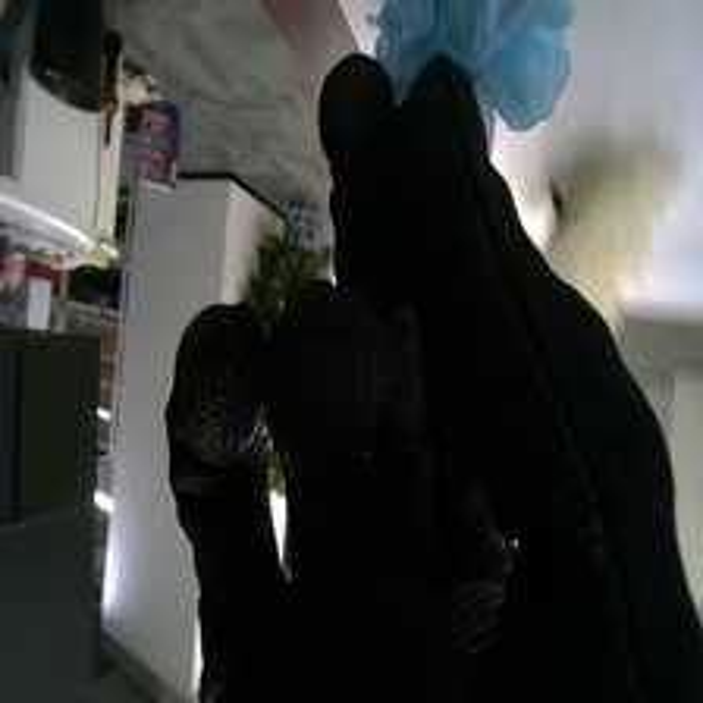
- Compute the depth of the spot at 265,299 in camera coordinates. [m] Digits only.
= 2.51
